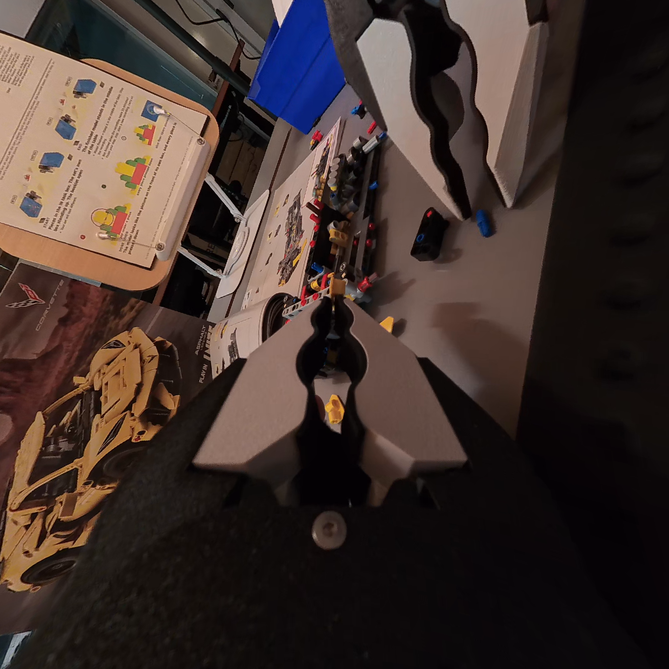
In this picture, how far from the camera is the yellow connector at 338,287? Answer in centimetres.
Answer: approx. 14.1 cm
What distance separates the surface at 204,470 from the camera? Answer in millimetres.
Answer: approx. 63 mm
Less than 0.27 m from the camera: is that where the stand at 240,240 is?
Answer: no
